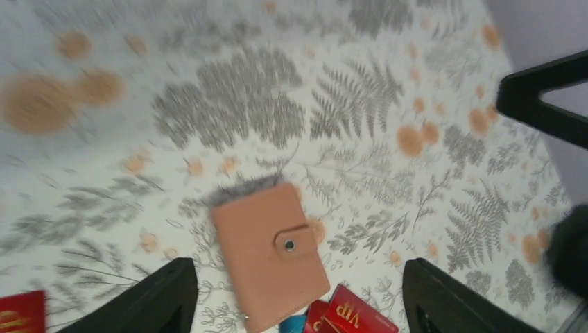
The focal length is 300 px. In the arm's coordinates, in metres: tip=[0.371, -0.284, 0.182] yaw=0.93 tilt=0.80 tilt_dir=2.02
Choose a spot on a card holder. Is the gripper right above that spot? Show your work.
Card holder: pixel (264, 232)
Going straight down, the gripper lands at: (212, 255)
Error right in the picture ≈ 0.038 m
Error up in the picture ≈ 0.019 m
Picture right, in the arm's axes = (cos(yaw), sin(yaw)) = (cos(0.93), sin(0.93)) = (0.598, 0.802)
Picture up, in the arm's axes = (-sin(yaw), cos(yaw)) = (-0.802, 0.598)
Move = error right × picture right + error up × picture up = 0.038 × (0.598, 0.802) + 0.019 × (-0.802, 0.598) = (0.007, 0.042) m
New position = tip + move = (0.371, -0.284) + (0.007, 0.042) = (0.378, -0.242) m
Distance to move = √(0.007² + 0.042²) = 0.043 m
Lined up (within 0.02 m)? 0.043 ≥ 0.02, so no
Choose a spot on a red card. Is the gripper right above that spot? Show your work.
Red card: pixel (21, 306)
Going straight down, the gripper lands at: (212, 255)
Error right in the picture ≈ -0.121 m
Error up in the picture ≈ -0.029 m
Picture right, in the arm's axes = (cos(yaw), sin(yaw)) = (cos(0.93), sin(0.93)) = (0.598, 0.802)
Picture up, in the arm's axes = (-sin(yaw), cos(yaw)) = (-0.802, 0.598)
Move = error right × picture right + error up × picture up = -0.121 × (0.598, 0.802) + (-0.029) × (-0.802, 0.598) = (-0.049, -0.114) m
New position = tip + move = (0.371, -0.284) + (-0.049, -0.114) = (0.322, -0.398) m
Distance to move = √((-0.049)² + (-0.114)²) = 0.124 m
Lined up (within 0.02 m)? 0.124 ≥ 0.02, so no
